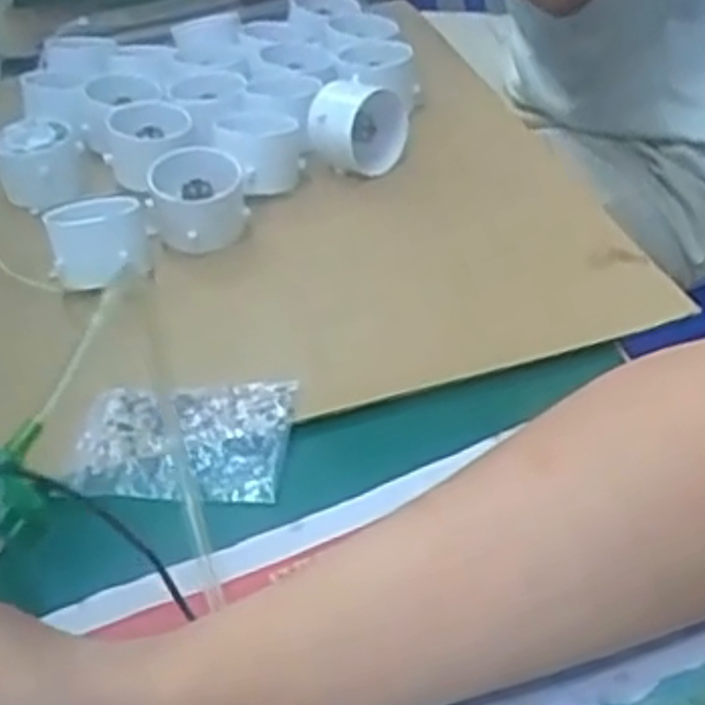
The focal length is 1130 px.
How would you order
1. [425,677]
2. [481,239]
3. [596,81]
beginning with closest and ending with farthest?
[425,677] → [481,239] → [596,81]

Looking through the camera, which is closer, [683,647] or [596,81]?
[683,647]

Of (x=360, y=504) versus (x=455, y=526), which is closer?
(x=455, y=526)

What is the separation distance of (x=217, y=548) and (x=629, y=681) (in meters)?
0.168

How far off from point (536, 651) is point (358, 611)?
60 mm

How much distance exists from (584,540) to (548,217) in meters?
0.349

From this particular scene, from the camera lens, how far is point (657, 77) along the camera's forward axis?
1006 mm

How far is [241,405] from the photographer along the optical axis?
1.663 feet

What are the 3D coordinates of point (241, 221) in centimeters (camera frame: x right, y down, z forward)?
(-6.1, -7.1, 63.3)

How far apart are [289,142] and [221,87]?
0.085 meters

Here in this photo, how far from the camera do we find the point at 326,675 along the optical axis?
32.9 centimetres

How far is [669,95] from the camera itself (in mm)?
1012

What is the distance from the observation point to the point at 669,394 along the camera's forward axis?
0.364 meters

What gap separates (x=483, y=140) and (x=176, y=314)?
0.248 meters

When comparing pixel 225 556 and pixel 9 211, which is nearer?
pixel 225 556

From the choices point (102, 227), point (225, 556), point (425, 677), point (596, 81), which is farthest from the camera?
point (596, 81)

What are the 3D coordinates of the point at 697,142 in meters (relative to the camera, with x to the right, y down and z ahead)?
(0.309, -0.186, 1.020)

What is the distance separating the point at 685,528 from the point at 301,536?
157 mm

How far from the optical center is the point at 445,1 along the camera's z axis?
1413 millimetres

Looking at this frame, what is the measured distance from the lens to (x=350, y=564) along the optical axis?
13.46 inches

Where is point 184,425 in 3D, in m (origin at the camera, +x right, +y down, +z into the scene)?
(-0.074, 0.033, 0.500)

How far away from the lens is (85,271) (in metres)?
0.592

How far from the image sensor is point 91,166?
28.14 inches
